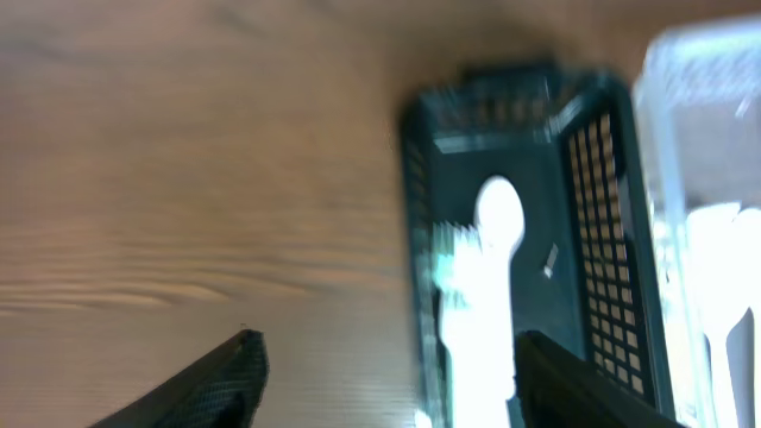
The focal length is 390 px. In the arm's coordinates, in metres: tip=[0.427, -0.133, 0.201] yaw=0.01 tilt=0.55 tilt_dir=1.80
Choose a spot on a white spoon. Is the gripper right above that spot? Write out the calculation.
White spoon: at (722, 301)
Going straight down, the gripper lands at: (416, 280)
Offset right in the image ≈ 0.210 m
Offset up in the image ≈ -0.008 m
Image right, in the arm's axes = (cos(yaw), sin(yaw)) = (cos(0.01), sin(0.01)) = (1.000, 0.010)
Image up, in the arm's axes = (-sin(yaw), cos(yaw)) = (-0.010, 1.000)
Move = offset right × image right + offset up × image up = 0.210 × (1.000, 0.010) + (-0.008) × (-0.010, 1.000) = (0.210, -0.006) m
Target = tip + move = (0.427, -0.133) + (0.210, -0.006) = (0.637, -0.139) m
Distance to move = √(0.210² + (-0.006)²) = 0.210 m
Lined up (within 0.02 m)? 0.210 ≥ 0.02, so no
